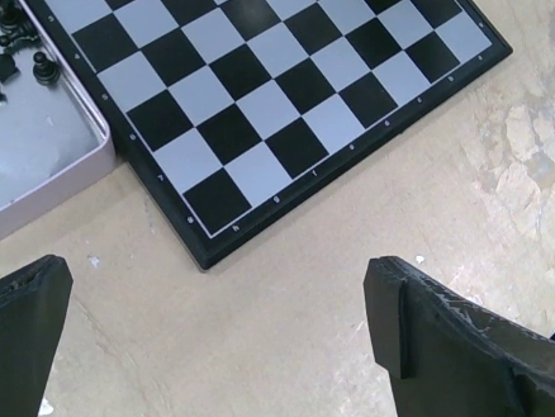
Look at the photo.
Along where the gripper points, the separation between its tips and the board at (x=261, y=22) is 0.25 m.
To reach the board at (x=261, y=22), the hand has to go right.
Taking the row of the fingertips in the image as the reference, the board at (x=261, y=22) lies above it.
